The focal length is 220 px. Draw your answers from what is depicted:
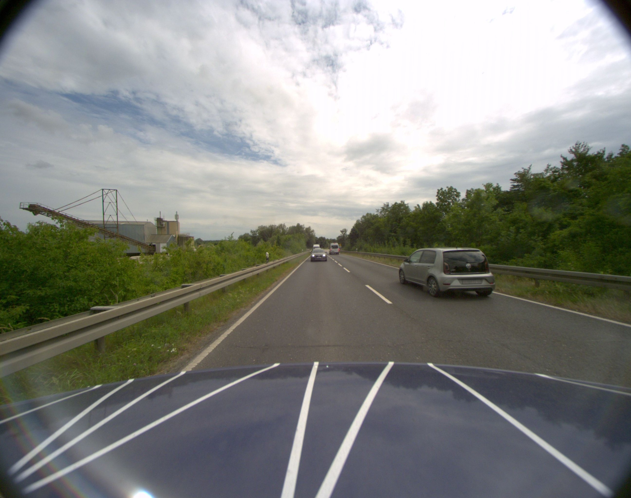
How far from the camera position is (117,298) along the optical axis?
4.94 meters

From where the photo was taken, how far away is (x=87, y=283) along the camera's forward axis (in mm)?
3927

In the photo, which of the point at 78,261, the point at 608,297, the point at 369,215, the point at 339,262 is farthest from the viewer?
the point at 369,215

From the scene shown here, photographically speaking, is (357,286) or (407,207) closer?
(357,286)

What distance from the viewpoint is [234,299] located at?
6302 millimetres

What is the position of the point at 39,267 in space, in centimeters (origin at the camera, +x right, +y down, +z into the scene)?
(-489, 29, 391)

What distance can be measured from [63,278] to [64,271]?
0.49ft

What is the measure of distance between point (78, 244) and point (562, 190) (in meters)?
30.3

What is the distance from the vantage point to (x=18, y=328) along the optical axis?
324cm

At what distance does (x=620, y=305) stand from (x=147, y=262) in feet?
44.8

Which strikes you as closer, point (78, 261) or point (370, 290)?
point (78, 261)

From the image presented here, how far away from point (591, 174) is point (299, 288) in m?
26.9

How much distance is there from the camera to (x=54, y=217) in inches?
1711

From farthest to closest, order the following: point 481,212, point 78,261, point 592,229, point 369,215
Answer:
point 369,215 → point 481,212 → point 592,229 → point 78,261

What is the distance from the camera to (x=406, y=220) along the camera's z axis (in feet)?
125

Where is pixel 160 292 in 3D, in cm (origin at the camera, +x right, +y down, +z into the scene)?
(-502, 133, 710)

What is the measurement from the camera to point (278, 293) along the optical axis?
8285 mm

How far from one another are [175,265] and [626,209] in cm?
1591

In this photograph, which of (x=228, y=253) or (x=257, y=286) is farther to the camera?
(x=228, y=253)

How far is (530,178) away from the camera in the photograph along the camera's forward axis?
24231mm

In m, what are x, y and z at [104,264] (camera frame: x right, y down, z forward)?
(-4.51, 0.29, 4.71)

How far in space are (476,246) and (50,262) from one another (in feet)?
56.6

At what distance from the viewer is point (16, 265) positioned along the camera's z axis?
3546 mm
